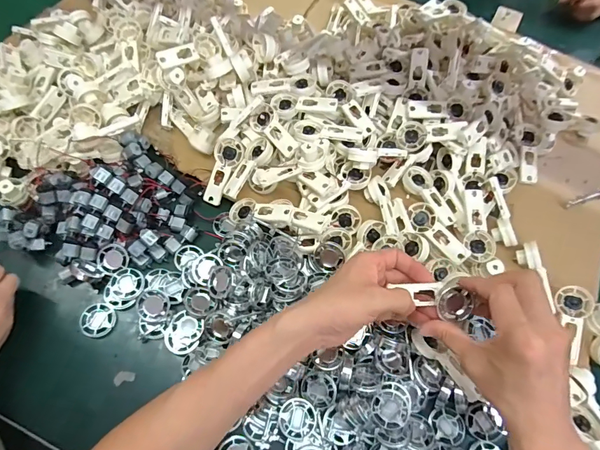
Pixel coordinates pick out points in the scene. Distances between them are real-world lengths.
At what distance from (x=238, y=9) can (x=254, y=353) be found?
61.7 centimetres

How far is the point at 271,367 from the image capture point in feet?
1.223

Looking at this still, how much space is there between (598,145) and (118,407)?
2.600 ft

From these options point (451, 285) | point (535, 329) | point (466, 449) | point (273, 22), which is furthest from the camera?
point (273, 22)

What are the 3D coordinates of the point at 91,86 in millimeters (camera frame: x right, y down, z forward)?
(-294, -194, 545)

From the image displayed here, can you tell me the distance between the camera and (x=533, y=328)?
329 millimetres

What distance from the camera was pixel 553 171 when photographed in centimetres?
61.2

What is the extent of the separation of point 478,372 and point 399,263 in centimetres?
12.7

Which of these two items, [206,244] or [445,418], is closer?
[445,418]

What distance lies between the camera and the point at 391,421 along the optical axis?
1.358 ft

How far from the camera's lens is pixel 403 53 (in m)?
0.594

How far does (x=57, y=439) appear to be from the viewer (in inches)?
16.43

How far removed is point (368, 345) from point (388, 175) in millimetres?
242

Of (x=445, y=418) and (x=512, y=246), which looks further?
(x=512, y=246)

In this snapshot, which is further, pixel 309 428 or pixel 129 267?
pixel 129 267

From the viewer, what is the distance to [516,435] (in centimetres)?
33.4

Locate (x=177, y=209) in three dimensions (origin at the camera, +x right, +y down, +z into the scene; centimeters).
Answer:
(-16.9, -2.1, 53.0)

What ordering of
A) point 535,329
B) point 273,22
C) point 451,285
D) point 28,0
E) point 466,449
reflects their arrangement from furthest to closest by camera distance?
point 28,0 > point 273,22 > point 466,449 > point 451,285 > point 535,329

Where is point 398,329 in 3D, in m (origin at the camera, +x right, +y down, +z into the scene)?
(0.114, 0.122, 0.455)

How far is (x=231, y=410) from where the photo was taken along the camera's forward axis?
0.366 m

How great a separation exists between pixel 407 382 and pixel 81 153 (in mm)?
514

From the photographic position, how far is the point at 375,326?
457mm

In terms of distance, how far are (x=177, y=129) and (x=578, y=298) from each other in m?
0.577
